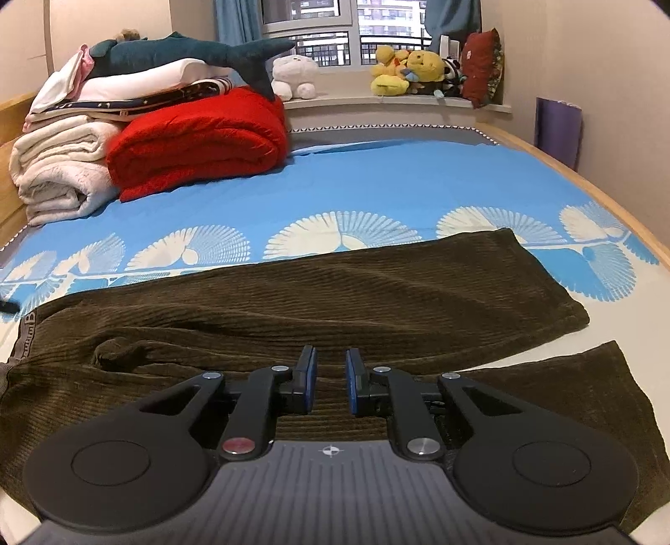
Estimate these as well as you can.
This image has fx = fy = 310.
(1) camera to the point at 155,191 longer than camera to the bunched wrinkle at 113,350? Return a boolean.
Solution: True
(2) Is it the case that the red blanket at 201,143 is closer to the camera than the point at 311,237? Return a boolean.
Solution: False
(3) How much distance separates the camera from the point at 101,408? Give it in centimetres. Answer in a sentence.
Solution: The range from the camera to the point at 101,408 is 27.3 centimetres.
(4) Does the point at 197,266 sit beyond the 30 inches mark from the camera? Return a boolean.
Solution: False
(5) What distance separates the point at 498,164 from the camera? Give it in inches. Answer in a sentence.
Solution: From the lens, the point at 498,164 is about 31.6 inches away.
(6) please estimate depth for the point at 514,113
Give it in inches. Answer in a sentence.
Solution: The estimated depth of the point at 514,113 from the camera is 44.2 inches.
